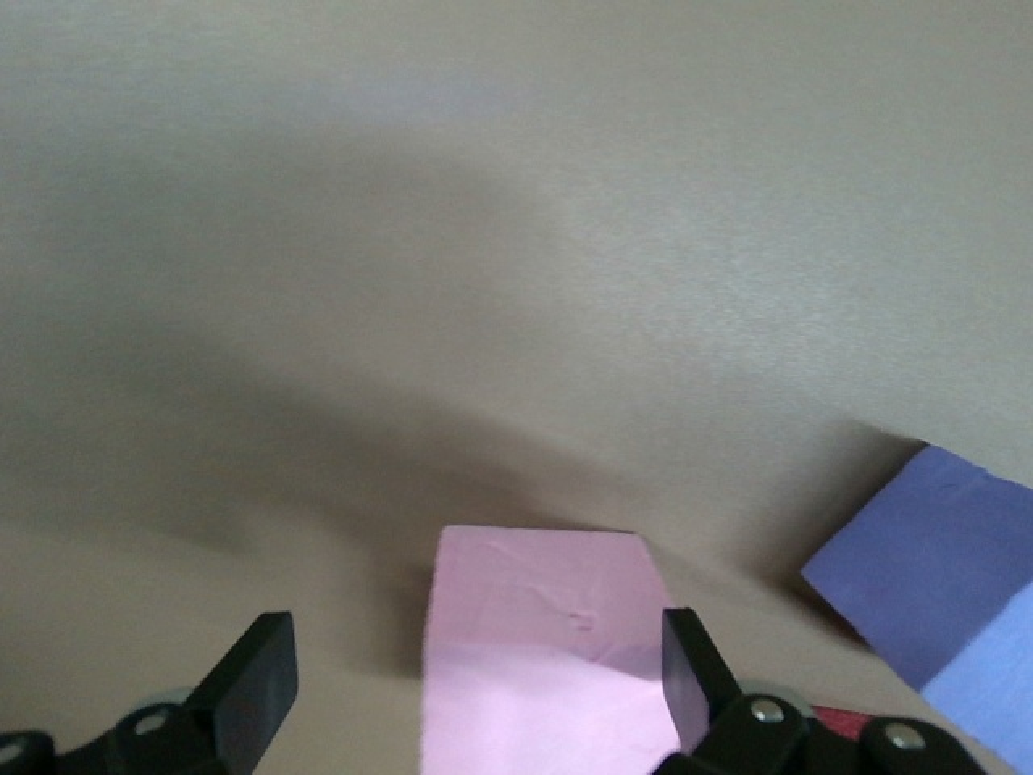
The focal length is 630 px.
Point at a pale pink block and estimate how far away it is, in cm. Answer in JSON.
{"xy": [543, 625], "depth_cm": 15.2}
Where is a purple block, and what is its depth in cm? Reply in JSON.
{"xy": [927, 572], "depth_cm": 17.1}
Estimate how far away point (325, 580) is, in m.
0.200
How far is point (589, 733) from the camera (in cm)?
14.8
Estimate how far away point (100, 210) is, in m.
0.169
